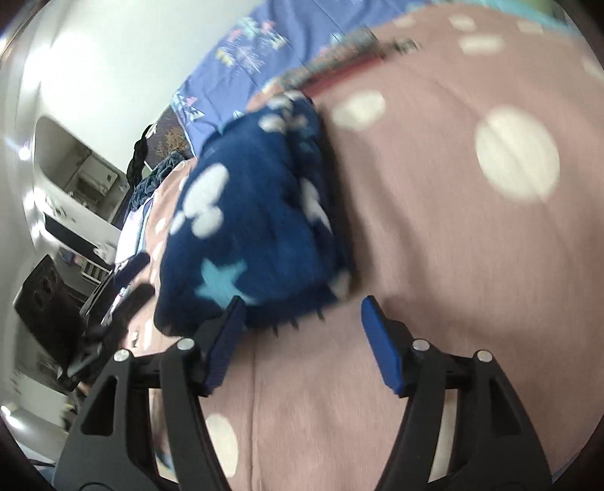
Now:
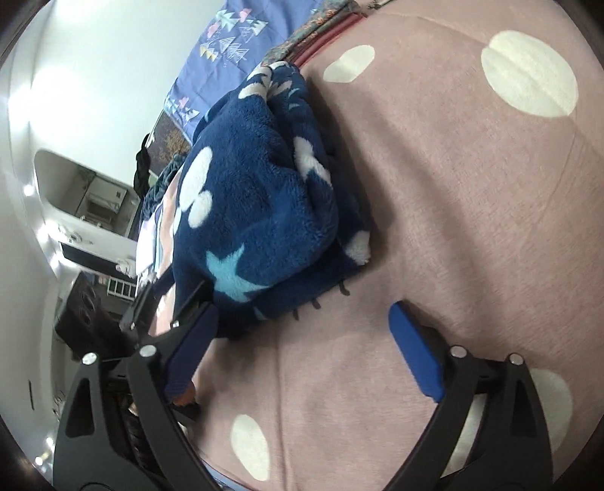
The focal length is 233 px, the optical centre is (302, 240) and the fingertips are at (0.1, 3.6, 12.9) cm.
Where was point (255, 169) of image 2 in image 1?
[268, 202]
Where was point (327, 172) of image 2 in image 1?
[323, 218]
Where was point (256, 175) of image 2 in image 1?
[268, 208]
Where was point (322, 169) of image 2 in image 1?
[324, 215]
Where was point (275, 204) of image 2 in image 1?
[281, 236]
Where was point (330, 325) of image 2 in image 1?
[305, 344]
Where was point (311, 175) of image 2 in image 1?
[317, 221]
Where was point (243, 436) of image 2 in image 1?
[214, 433]
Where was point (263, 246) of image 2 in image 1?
[263, 268]
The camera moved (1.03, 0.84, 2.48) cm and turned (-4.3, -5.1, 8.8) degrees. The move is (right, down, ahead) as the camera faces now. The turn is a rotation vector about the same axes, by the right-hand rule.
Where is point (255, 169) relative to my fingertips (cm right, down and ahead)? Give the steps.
Match in image 1: (268, 202)
Lens distortion: too large to triangulate
Depth by eye ≈ 12.4 cm
Right of the camera ≈ -2.6 cm
Down from the camera ≈ -4.0 cm
From the fingertips = (right, down, depth) − fingertips = (-2.6, -4.0, 12.4) − (0.1, 3.6, 12.9) = (-2.7, -7.6, -0.5) cm
Would the fingertips close on that exact spot? no
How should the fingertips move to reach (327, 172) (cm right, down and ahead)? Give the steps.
Match in image 1: (323, 218)
Lens distortion: too large to triangulate
Depth by eye ≈ 12.6 cm
Right of the camera = (x − centre x) × depth ÷ focal length = (327 − 302) × 12.6 ÷ 233 = 1.4 cm
Down from the camera = (y − centre y) × depth ÷ focal length = (172 − 240) × 12.6 ÷ 233 = -3.7 cm
From the fingertips = (right, down, depth) − fingertips = (1.4, -3.7, 12.6) − (0.1, 3.6, 12.9) = (1.3, -7.3, -0.3) cm
Would the fingertips close on that exact spot? no
